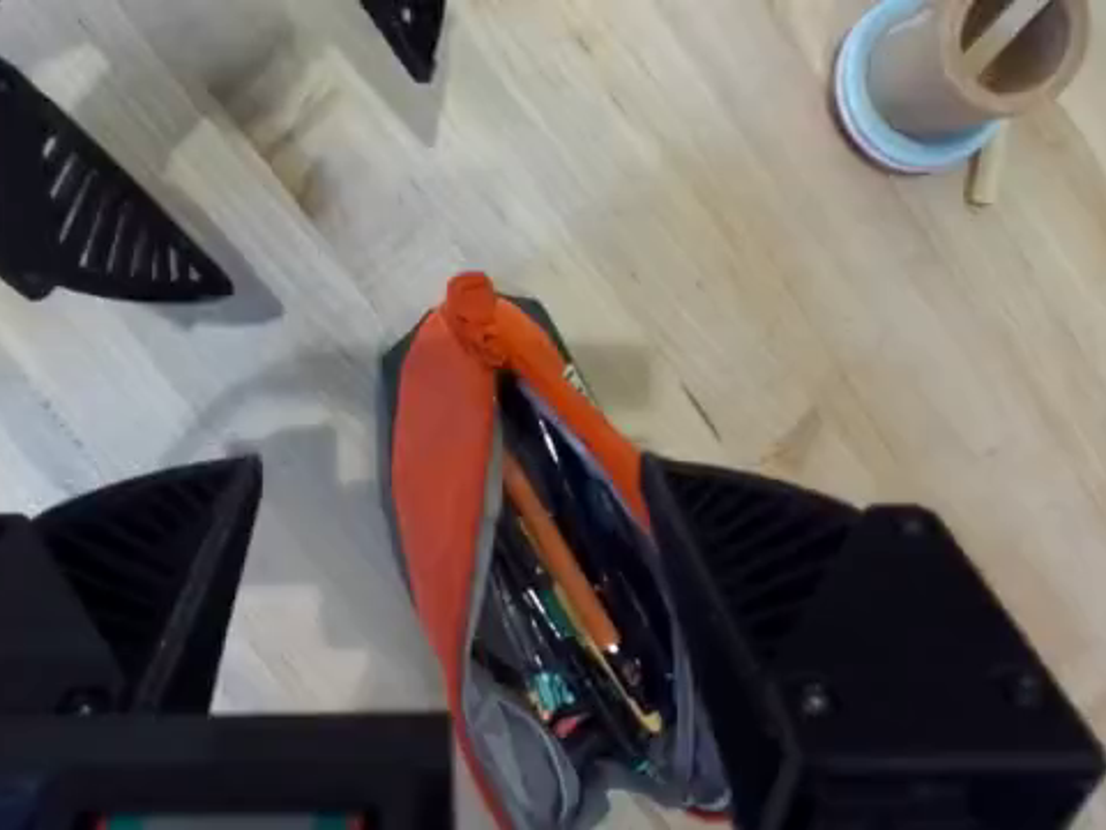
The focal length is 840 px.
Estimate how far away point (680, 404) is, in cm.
39.0
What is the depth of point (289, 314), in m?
0.37
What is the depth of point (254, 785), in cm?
9.1
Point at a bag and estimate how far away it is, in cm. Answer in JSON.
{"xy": [517, 510], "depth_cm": 34.0}
